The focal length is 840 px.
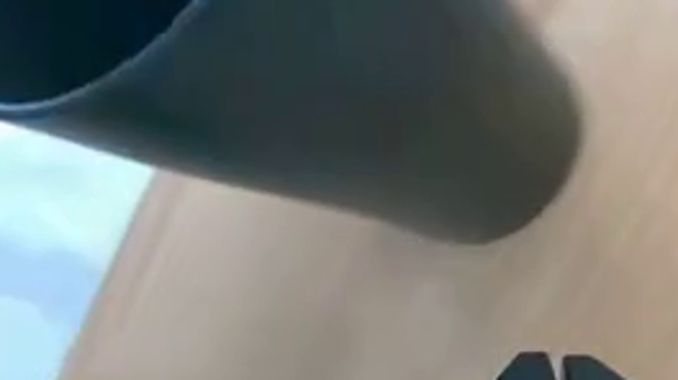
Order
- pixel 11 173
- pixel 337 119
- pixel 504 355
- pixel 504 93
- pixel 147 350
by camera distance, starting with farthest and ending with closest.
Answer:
1. pixel 11 173
2. pixel 147 350
3. pixel 504 355
4. pixel 504 93
5. pixel 337 119

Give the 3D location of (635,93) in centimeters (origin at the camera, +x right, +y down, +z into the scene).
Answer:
(7.4, -2.5, 20.2)

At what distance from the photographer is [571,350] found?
19.5 centimetres

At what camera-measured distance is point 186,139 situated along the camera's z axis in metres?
0.127

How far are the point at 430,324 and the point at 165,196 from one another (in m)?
0.106

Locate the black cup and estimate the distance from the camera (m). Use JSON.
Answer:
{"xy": [232, 21], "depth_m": 0.111}

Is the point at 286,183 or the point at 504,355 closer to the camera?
the point at 286,183

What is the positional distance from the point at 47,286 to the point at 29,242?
2.5 cm

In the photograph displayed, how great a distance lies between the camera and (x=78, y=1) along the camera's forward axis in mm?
161

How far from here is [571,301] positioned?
198 mm

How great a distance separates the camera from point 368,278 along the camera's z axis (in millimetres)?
235

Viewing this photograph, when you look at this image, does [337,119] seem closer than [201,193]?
Yes

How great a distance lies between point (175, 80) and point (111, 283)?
0.608 ft

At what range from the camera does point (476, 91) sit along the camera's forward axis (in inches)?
6.25

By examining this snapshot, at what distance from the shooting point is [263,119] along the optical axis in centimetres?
12.8

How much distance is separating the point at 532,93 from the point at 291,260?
0.326 ft

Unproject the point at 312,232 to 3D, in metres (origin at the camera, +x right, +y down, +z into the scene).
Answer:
(-0.007, 0.013, 0.250)

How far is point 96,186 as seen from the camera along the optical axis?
378 millimetres
